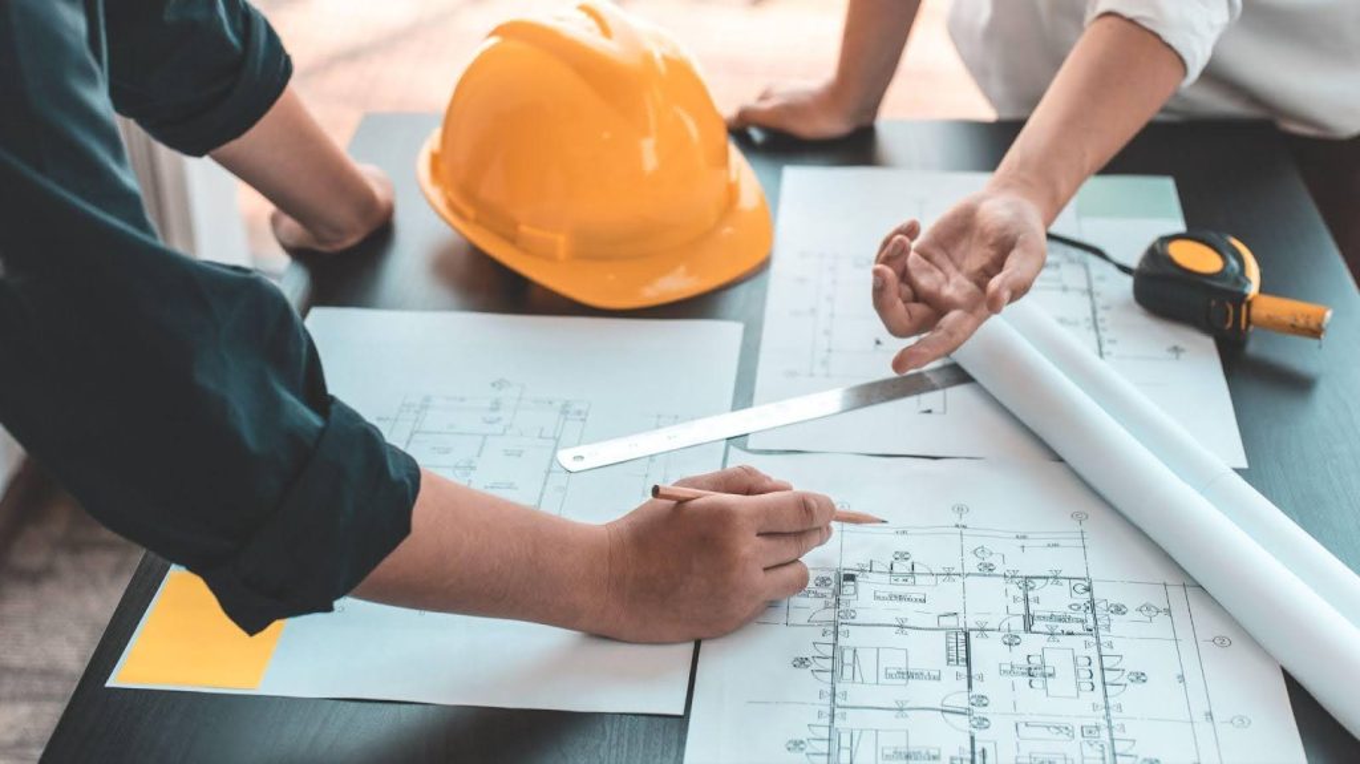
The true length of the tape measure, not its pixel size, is 0.12 meters.
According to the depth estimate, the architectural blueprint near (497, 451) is 1.22 meters from the camera.
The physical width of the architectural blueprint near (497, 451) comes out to 0.29 meters.
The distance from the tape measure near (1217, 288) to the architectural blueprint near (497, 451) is 0.44 meters.
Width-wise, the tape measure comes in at 0.06 meters.
